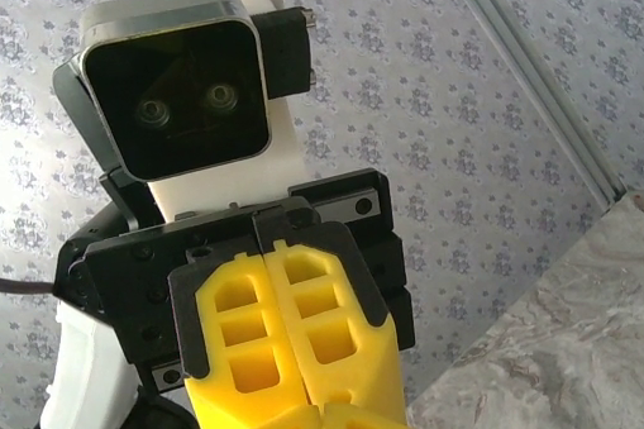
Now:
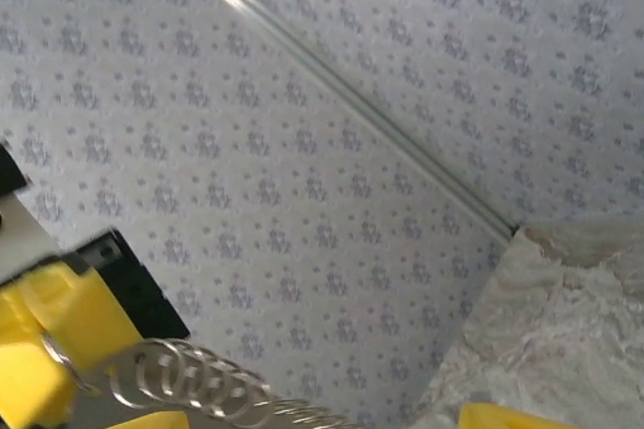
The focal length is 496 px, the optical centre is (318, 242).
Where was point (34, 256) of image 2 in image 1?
moved
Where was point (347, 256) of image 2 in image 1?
[435, 181]
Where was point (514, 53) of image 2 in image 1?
out of view
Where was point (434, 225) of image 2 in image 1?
[534, 170]
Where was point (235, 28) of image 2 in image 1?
out of view
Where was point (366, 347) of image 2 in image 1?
[430, 279]
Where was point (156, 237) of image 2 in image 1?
hidden
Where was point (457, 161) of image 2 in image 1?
[583, 104]
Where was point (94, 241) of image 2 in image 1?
moved
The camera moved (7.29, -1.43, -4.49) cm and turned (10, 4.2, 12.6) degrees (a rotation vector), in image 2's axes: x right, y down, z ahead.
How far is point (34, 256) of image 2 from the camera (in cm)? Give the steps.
In image 1: it moved, so can't triangulate
Depth by eye ≈ 22.7 cm
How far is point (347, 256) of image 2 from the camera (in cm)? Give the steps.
In image 1: (435, 181)
Lens distortion: small
With the camera's turn undone = (435, 181) rotated by (-10, -4.2, -12.6) degrees = (390, 248)
Shift in x = 390 - 347 = 43 px
Pixels from centre = 390 - 318 = 72 px
Depth = (focal length * move right - pixels from centre * move ahead) / shift = (496 * 7.29 - 72 * (-4.49)) / 43 = (3615.84 - (-323.28)) / 43 = 3939.12 / 43 = 91.6 cm
